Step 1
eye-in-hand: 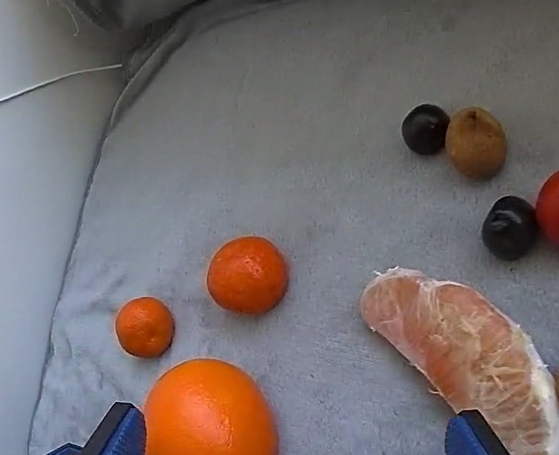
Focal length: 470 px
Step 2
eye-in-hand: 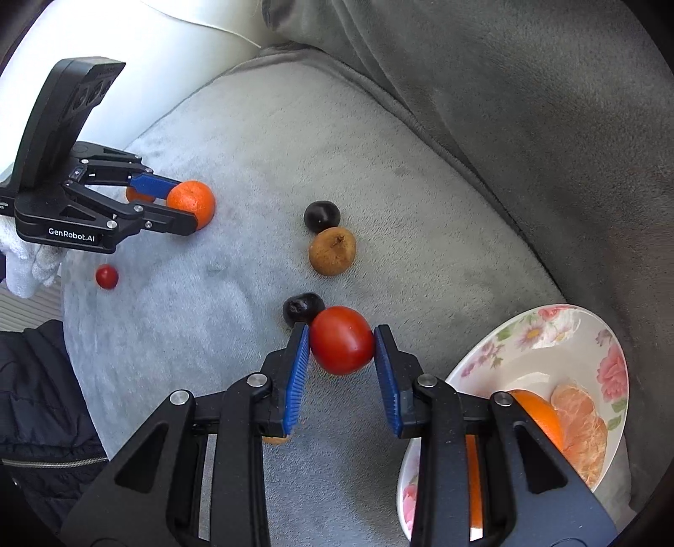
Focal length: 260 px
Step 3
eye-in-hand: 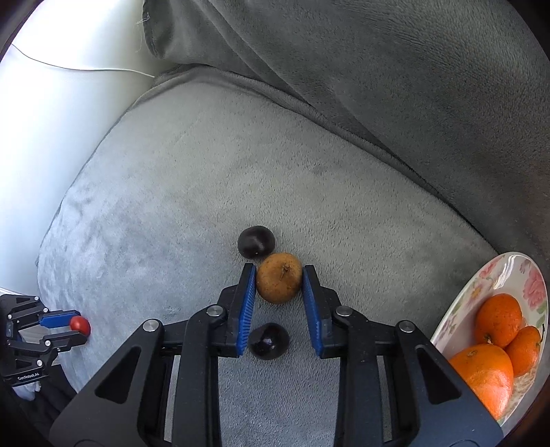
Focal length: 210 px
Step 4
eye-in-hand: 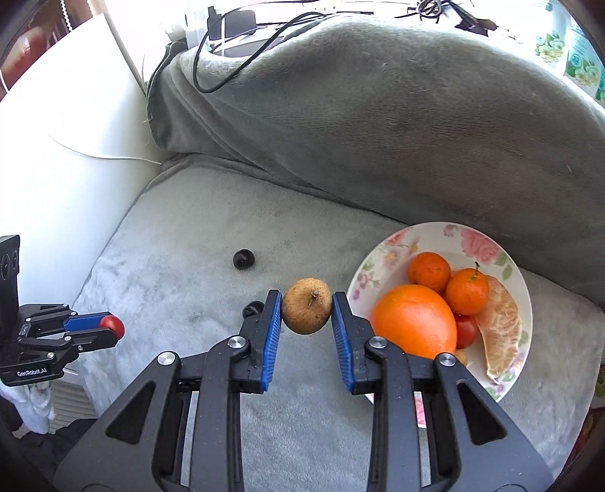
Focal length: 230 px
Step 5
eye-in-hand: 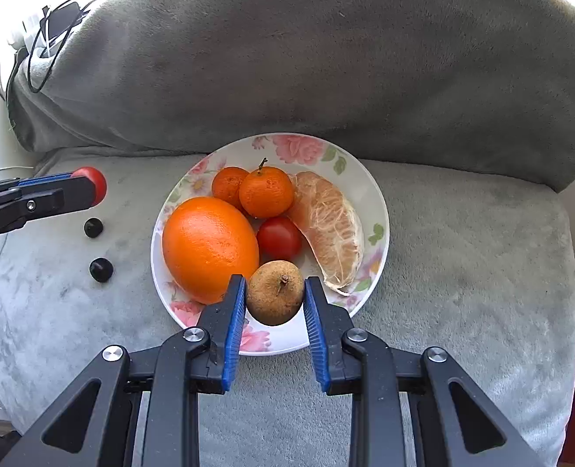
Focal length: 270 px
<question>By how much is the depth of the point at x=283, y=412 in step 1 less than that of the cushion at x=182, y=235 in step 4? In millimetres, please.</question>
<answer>84 mm</answer>
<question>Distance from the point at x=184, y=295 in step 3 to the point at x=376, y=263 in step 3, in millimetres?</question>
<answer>133 mm</answer>
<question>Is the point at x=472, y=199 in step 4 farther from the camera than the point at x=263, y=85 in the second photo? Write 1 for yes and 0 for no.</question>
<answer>0</answer>
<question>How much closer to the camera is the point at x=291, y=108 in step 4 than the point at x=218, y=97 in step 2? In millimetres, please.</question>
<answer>85 mm</answer>
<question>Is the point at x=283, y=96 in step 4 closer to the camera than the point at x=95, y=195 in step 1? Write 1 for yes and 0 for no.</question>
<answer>1</answer>
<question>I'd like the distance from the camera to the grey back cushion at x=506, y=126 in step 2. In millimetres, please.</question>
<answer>111 mm</answer>
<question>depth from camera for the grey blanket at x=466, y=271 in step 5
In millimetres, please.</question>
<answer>173 mm</answer>
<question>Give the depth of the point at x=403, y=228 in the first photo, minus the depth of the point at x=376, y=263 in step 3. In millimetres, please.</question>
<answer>84 mm</answer>
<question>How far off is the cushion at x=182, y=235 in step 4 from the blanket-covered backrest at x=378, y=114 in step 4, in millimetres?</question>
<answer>283 mm</answer>
